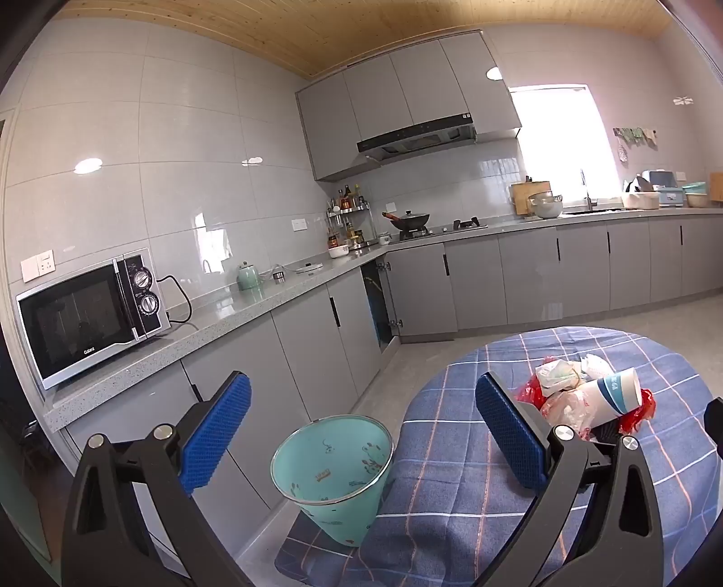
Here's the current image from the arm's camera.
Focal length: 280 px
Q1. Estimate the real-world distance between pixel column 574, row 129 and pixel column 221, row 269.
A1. 304.0 centimeters

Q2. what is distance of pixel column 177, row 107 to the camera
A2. About 108.6 centimeters.

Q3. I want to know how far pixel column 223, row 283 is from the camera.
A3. The depth is 144.6 centimeters.

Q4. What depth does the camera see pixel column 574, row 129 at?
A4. 161.3 centimeters.

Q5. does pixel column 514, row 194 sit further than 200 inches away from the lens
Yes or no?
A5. no

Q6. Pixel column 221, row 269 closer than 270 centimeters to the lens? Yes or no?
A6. yes

